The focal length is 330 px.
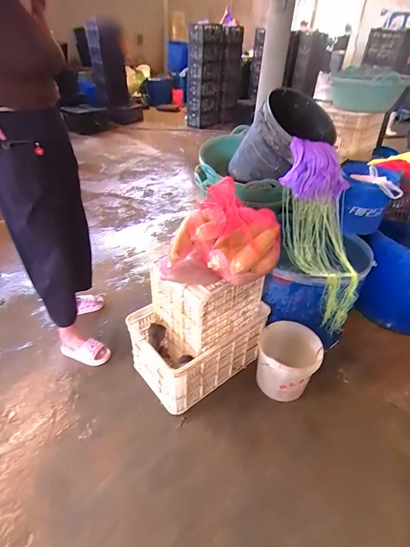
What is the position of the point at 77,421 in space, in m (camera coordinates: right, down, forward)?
(-0.494, 0.574, 1.261)

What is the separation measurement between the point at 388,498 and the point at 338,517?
0.20m

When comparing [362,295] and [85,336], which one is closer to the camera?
[85,336]

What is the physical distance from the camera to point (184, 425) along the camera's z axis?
1.24 metres

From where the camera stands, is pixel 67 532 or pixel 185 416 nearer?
pixel 67 532

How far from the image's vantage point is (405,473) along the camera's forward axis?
3.839 ft

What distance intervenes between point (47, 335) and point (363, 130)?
2.46 metres

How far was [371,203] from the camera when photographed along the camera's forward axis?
4.862 ft

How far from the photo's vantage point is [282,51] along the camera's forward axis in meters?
2.19

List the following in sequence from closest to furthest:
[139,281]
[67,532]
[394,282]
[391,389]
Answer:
[67,532] → [391,389] → [394,282] → [139,281]

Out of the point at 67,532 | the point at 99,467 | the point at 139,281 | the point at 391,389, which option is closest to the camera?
the point at 67,532

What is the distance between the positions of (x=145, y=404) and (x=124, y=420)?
100 millimetres

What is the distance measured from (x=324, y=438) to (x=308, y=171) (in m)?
1.04

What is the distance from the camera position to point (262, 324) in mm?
1365

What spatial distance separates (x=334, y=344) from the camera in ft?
5.26

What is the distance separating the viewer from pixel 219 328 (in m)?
1.25

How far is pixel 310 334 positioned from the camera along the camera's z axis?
4.450 ft

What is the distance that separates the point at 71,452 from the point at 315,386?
1.00 metres

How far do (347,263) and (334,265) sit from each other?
0.05m

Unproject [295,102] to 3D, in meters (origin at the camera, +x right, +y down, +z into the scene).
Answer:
(0.398, -0.752, 1.431)

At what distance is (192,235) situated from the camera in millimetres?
1095

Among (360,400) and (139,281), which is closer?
(360,400)

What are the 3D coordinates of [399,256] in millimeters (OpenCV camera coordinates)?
(961, -84, 1604)
